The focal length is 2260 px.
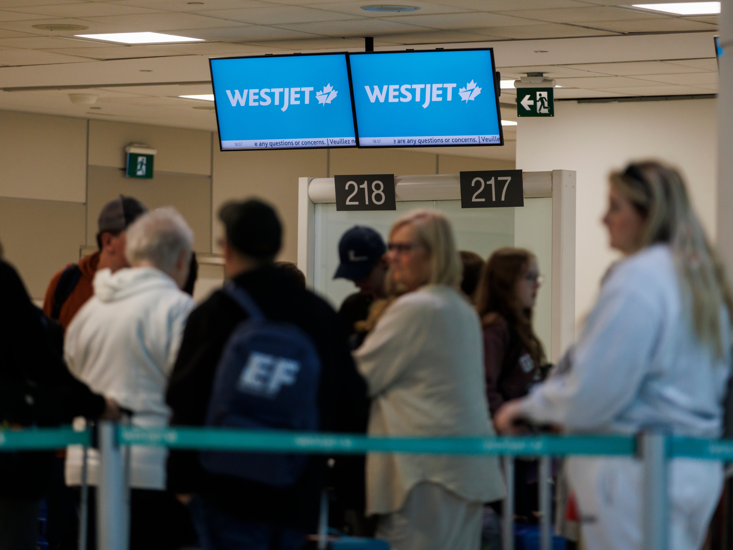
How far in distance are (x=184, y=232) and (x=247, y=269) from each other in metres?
1.62

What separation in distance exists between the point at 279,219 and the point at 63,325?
3775 mm

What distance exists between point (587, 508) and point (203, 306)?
1051mm

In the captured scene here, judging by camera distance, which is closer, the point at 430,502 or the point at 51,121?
the point at 430,502

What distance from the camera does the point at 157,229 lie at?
7016 millimetres

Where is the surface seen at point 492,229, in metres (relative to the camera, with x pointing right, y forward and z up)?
(0.90, 16.17, 0.33)

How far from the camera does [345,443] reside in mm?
5504

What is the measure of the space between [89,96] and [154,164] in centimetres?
502

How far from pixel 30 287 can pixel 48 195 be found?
42.3 inches

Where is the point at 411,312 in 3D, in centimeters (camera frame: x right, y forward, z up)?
(13, 655, -11)

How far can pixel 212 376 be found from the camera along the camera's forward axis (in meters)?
5.43

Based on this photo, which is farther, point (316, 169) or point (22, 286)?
point (316, 169)

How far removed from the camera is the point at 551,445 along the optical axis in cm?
543

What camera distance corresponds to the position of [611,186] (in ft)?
18.1

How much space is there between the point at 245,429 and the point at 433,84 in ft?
31.6

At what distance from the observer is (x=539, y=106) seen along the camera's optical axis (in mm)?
19599

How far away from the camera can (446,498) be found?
22.6 feet

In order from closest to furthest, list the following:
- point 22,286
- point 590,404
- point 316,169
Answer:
point 590,404 < point 22,286 < point 316,169

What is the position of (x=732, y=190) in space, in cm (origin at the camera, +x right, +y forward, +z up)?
(149, 920, 35)

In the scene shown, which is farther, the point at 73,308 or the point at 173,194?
the point at 173,194

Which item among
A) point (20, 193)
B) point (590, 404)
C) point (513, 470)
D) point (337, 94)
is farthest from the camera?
point (20, 193)

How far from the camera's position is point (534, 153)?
21161mm

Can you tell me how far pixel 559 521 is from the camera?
6805 millimetres
